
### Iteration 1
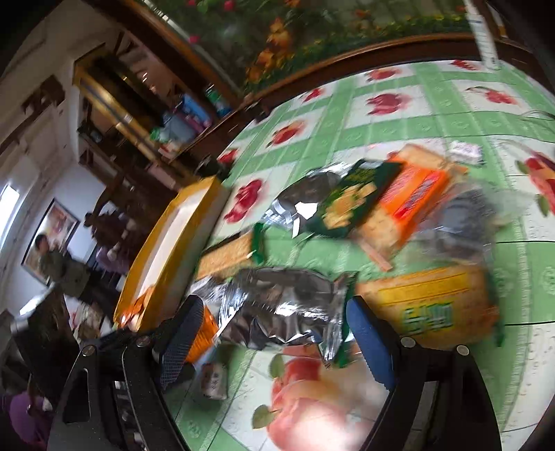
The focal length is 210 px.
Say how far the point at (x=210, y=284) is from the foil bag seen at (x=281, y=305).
12.2 cm

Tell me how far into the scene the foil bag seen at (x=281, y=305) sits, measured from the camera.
13.2 cm

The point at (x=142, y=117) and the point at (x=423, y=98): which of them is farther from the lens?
the point at (x=142, y=117)


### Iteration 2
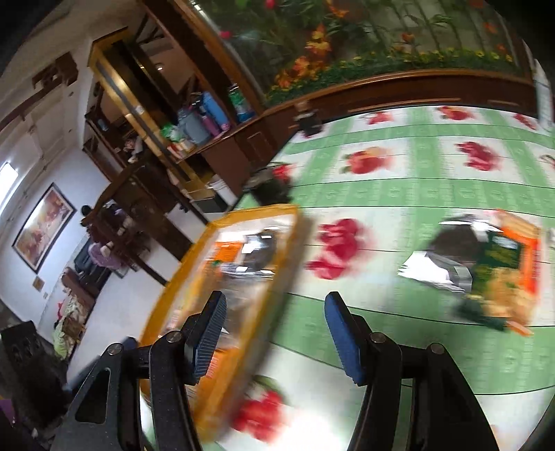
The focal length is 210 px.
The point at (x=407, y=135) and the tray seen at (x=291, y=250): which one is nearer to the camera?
the tray seen at (x=291, y=250)

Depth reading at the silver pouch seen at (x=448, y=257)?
13.8 cm

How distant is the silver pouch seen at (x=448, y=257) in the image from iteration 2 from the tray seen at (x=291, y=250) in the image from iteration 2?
16.5 cm


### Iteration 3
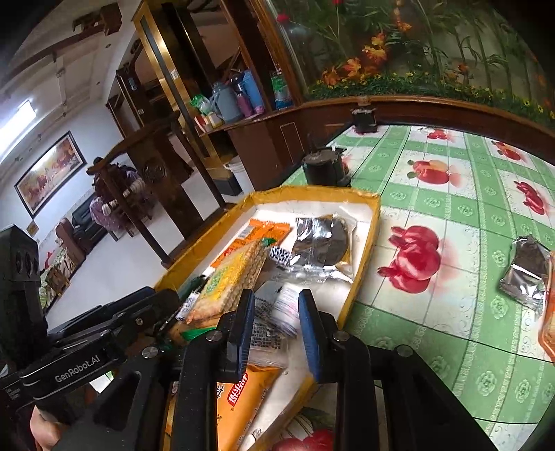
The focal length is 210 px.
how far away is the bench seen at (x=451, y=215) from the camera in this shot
19.1 cm

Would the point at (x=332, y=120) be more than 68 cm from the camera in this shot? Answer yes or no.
yes

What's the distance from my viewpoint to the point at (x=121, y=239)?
272.4 cm

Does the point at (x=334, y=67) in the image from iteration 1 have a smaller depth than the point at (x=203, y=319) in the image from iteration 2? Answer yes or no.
no

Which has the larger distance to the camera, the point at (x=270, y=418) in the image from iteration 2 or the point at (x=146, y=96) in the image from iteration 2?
the point at (x=146, y=96) in the image from iteration 2

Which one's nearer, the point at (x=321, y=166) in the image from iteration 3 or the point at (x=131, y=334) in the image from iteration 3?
the point at (x=131, y=334) in the image from iteration 3

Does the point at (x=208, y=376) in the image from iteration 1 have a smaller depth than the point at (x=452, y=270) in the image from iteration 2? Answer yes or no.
no

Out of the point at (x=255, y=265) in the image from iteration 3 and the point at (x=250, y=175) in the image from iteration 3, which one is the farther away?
the point at (x=250, y=175) in the image from iteration 3

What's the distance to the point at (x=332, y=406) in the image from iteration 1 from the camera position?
10.3 cm

